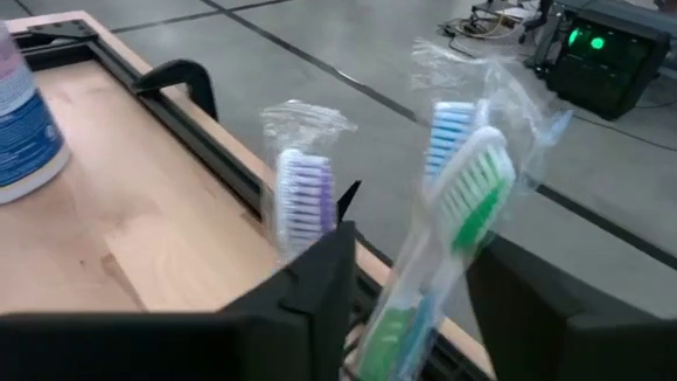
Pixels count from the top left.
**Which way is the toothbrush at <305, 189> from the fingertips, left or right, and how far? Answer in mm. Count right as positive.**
-30

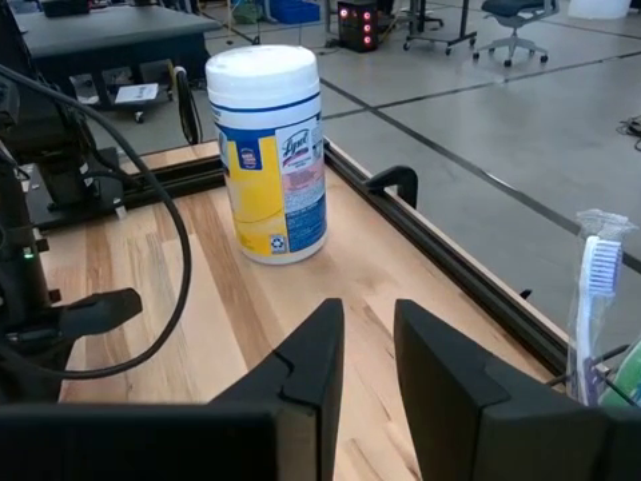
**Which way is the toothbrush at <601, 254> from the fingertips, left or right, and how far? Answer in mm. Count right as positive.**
+130

